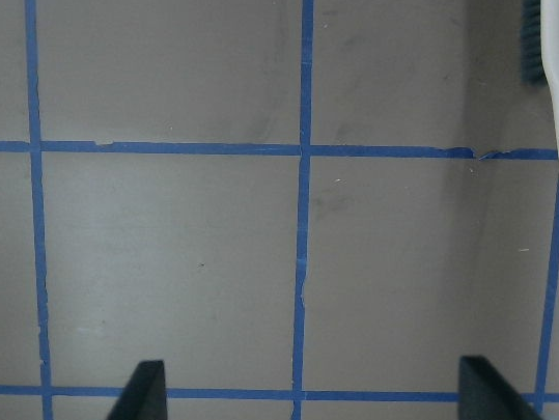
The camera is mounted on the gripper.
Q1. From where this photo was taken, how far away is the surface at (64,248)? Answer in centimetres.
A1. 45.1 centimetres

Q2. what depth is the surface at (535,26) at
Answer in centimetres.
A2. 41.1 centimetres

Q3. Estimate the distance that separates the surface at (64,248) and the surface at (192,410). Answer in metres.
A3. 0.201 metres

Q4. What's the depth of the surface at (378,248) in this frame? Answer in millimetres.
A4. 452 millimetres

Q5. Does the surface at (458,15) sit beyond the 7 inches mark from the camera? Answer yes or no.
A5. yes

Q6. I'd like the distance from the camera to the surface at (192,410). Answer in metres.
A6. 0.481 metres

